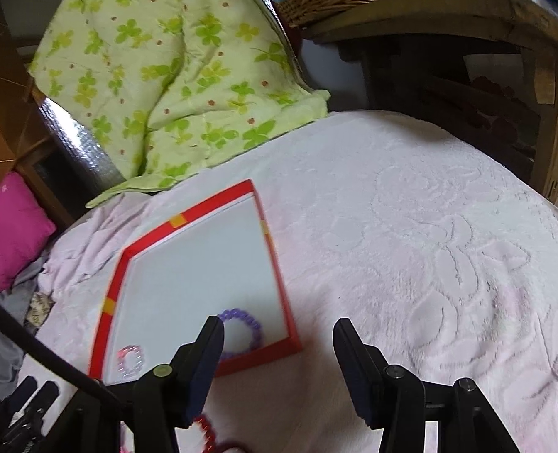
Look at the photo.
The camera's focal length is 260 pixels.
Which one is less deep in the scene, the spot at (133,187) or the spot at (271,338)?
The spot at (271,338)

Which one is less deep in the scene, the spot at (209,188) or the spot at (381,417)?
The spot at (381,417)

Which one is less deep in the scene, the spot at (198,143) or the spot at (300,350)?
The spot at (300,350)

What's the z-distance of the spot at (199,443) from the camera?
5.8 inches

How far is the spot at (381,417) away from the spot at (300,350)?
5.5 inches

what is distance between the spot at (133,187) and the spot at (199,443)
26.8 inches

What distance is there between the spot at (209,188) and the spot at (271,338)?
14.6 inches

